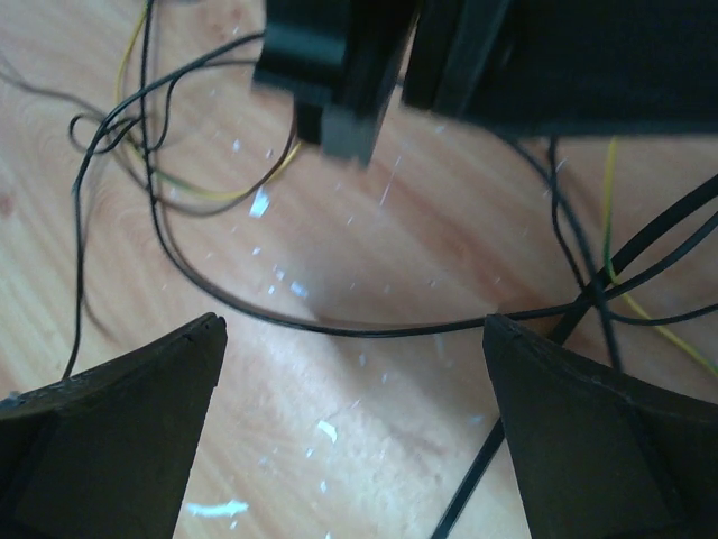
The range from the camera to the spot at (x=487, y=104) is 6.9 centimeters.
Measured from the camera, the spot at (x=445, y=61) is 6.1 centimeters away.
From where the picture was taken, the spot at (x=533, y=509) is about 11.0 centimeters away.
